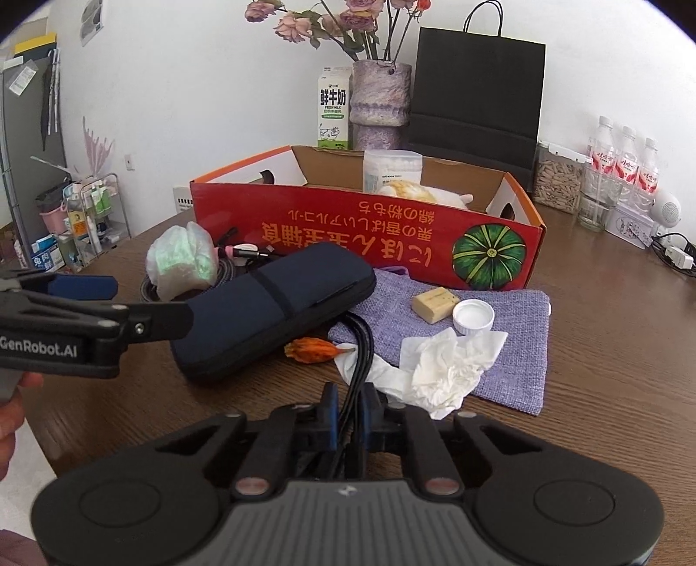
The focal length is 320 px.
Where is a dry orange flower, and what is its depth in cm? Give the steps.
Position in the image: (311, 351)
Edge pixels: (284, 350), (352, 350)
Apparent size = 352 − 284 = 68 px
Actual size ≈ 4.1 cm
Distance from the camera = focal length × actual size ÷ apparent size = 320 × 4.1 ÷ 68 = 19.3 cm
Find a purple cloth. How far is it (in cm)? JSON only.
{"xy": [520, 352], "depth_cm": 19.2}
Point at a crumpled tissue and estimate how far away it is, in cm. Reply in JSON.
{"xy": [444, 370], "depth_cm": 16.8}
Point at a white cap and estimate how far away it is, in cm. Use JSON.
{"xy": [473, 317], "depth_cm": 21.8}
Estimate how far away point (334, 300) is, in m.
0.202
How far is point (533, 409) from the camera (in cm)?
16.3
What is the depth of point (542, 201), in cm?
53.3
